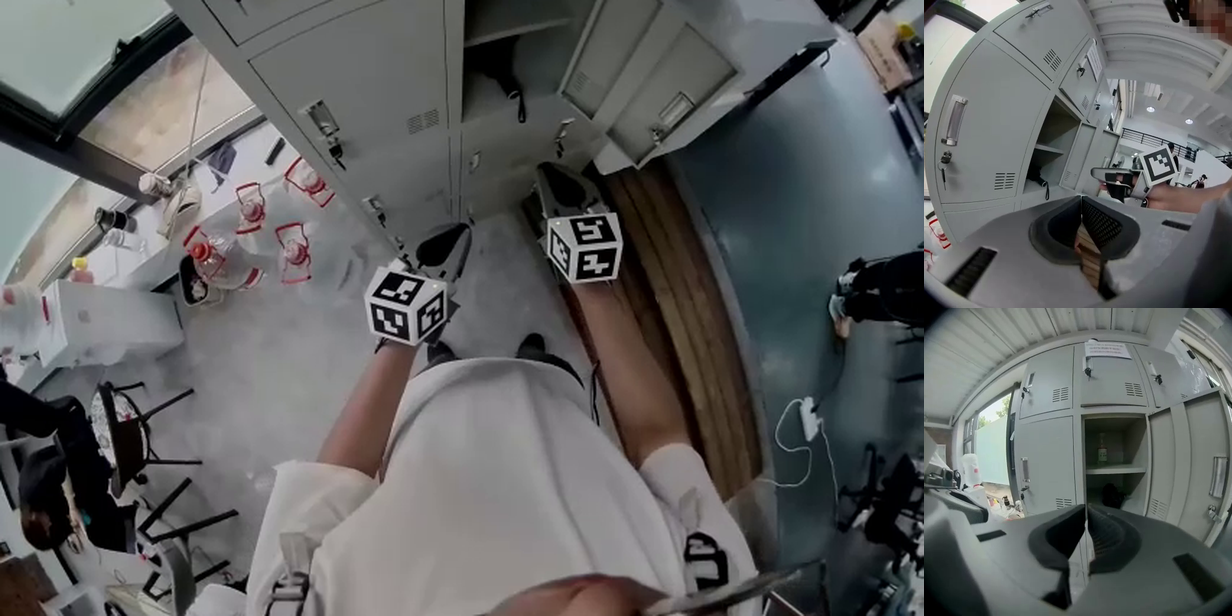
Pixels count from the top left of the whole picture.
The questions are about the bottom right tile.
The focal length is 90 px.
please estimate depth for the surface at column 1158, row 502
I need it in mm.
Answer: 234 mm
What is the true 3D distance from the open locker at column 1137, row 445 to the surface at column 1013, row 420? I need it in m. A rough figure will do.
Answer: 1.60 m
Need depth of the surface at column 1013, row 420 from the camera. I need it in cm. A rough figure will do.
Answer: 118 cm
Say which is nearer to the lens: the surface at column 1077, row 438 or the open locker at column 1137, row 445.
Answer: The surface at column 1077, row 438
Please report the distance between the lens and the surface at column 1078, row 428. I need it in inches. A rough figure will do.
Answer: 12 in
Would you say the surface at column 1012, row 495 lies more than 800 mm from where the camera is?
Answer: Yes
